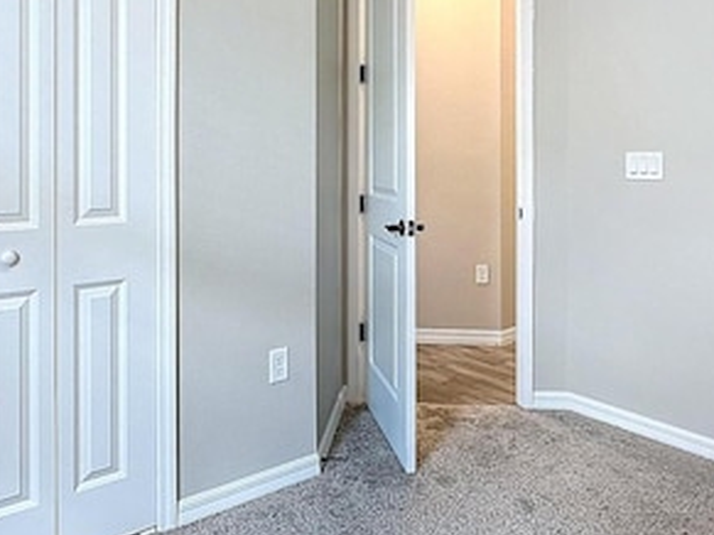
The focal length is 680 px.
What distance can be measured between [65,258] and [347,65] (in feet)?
5.11

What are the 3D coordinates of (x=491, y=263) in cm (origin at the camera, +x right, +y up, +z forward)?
(85, 5, 423)

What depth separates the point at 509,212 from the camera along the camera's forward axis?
4.14 m

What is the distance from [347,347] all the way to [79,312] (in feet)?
4.83

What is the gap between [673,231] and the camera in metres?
2.58

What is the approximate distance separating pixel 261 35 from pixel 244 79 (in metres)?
0.16

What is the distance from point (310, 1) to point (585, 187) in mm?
1426

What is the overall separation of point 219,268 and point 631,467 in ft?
5.29

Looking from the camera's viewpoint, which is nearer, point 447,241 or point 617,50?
point 617,50

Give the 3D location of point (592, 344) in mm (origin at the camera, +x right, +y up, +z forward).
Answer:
(1018, -313, 2952)

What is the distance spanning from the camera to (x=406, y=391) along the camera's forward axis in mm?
2459

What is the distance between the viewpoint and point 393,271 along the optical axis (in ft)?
8.53

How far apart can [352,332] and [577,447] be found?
1071 mm

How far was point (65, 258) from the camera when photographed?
1.87m

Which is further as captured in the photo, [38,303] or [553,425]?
[553,425]

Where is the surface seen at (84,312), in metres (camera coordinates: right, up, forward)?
(-0.73, -0.11, 1.93)

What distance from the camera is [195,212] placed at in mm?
2067

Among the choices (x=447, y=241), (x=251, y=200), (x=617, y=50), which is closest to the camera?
(x=251, y=200)

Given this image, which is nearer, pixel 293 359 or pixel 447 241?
pixel 293 359

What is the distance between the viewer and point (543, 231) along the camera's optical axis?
3005mm

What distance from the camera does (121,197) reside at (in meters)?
1.94

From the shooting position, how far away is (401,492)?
7.77ft

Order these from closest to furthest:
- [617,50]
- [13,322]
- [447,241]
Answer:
[13,322], [617,50], [447,241]
